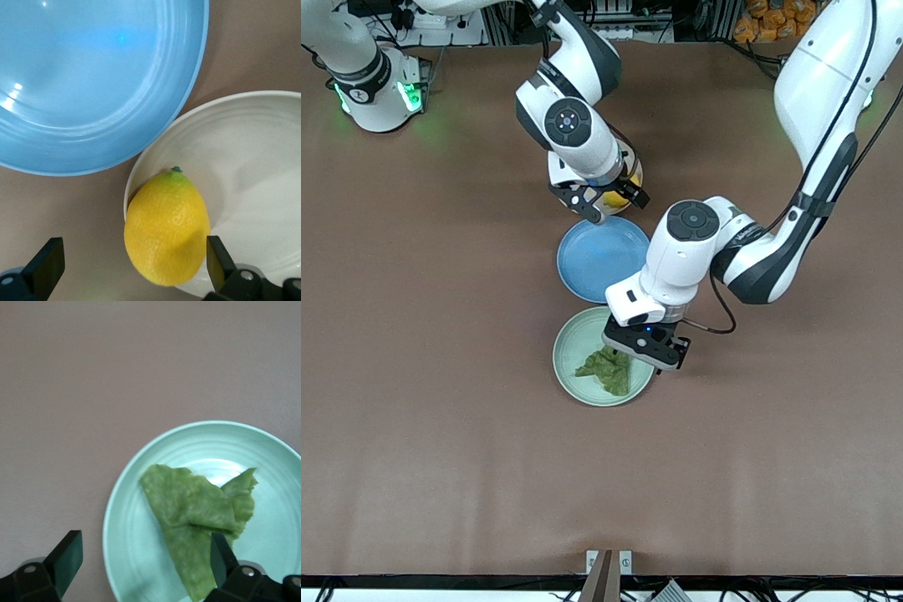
(1) 5 inches forward along the gripper axis — would that still leave it short of the green plate at <298, 488>? Reply YES or NO.
Solution: NO
(2) Horizontally speaking, is the green plate at <298, 488> right of the tool tip? Reply YES or NO.
Solution: YES
